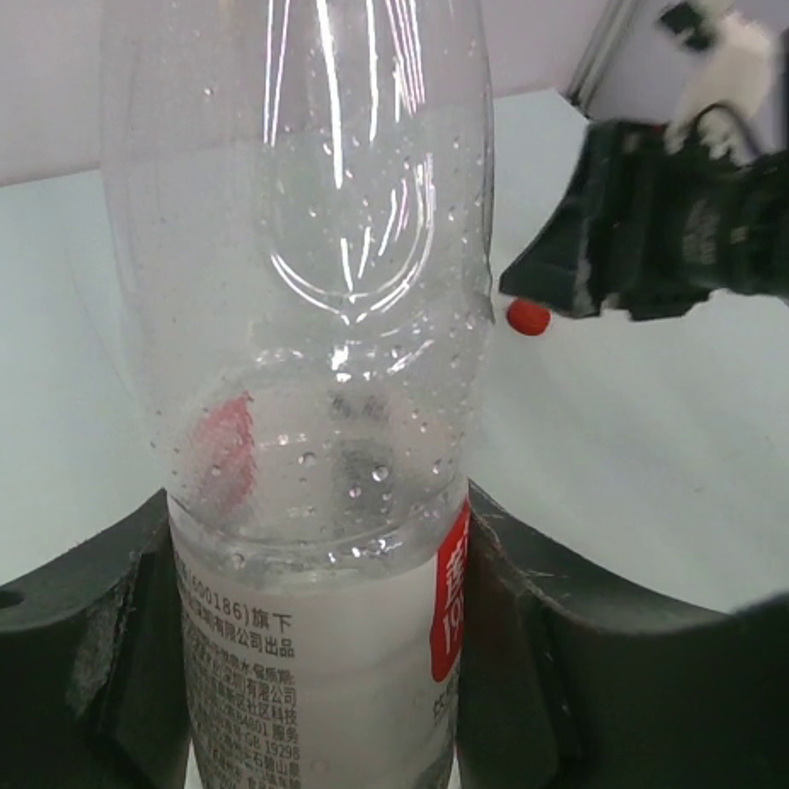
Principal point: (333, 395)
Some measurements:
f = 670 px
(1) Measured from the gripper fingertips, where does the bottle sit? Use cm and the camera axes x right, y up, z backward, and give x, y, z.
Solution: (0.2, -1.3, 6.4)
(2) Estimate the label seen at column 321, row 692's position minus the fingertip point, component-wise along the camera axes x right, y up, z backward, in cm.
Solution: (0.0, -2.1, 6.3)
